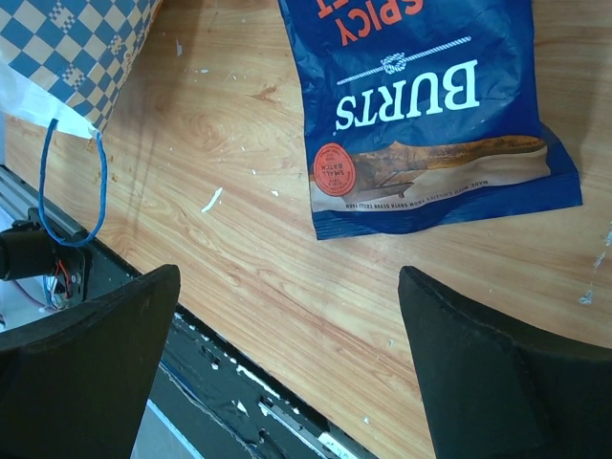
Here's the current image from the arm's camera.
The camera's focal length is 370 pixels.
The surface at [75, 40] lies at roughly 0.226 metres from the camera.
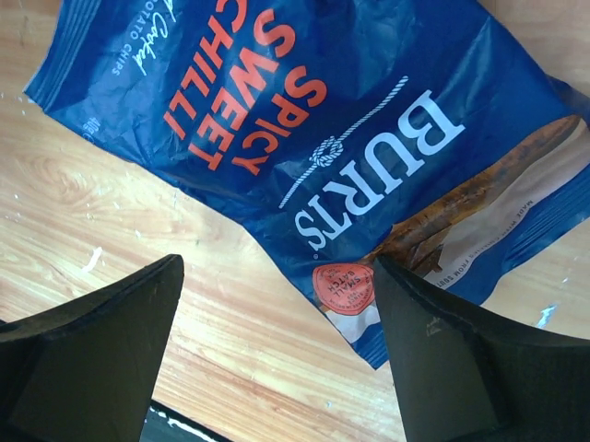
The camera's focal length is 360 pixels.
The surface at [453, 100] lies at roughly 0.094 metres from the camera.
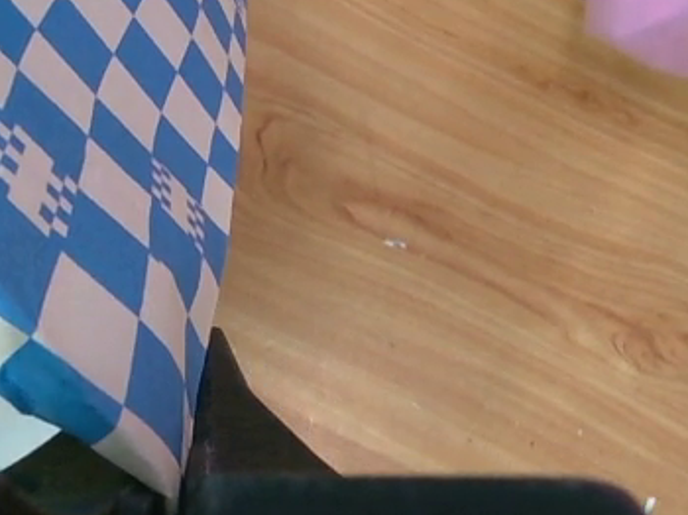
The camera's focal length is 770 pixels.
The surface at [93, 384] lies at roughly 0.079 metres from the camera.
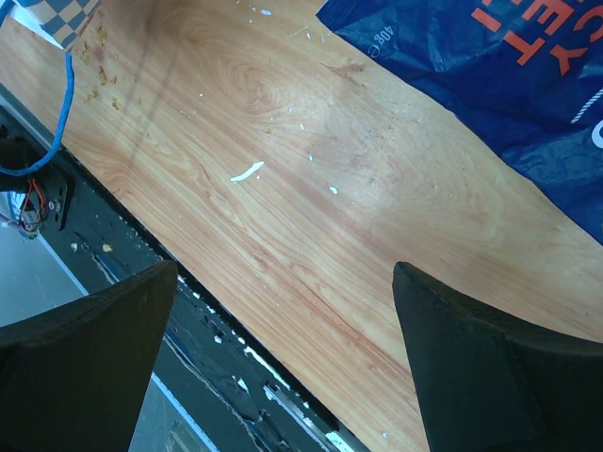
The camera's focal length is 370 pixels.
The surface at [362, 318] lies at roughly 0.235 metres from the camera.
